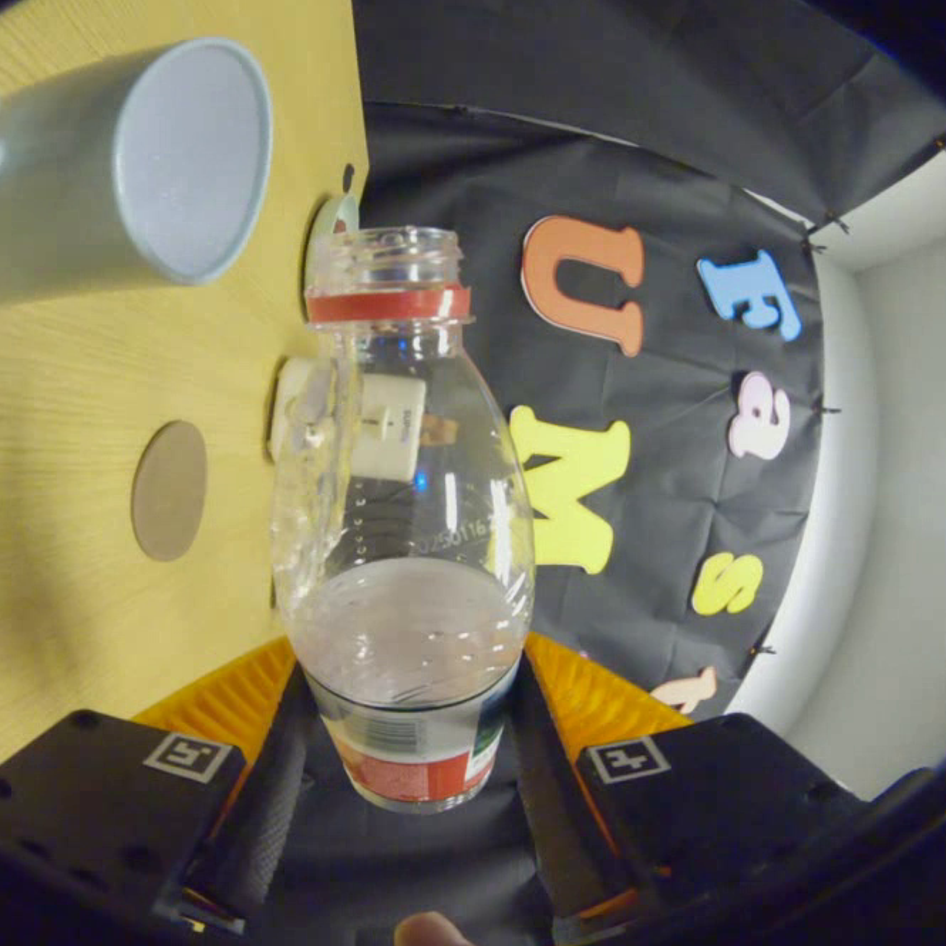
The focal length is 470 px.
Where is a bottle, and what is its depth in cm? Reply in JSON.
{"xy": [404, 522], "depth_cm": 8.8}
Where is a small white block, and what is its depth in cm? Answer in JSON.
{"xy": [387, 424], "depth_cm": 8.7}
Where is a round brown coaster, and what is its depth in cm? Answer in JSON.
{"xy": [169, 491], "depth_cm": 29.2}
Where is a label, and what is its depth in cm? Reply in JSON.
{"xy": [418, 766], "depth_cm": 10.3}
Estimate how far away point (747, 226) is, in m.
0.92
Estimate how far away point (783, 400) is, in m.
0.97
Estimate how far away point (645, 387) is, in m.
0.90
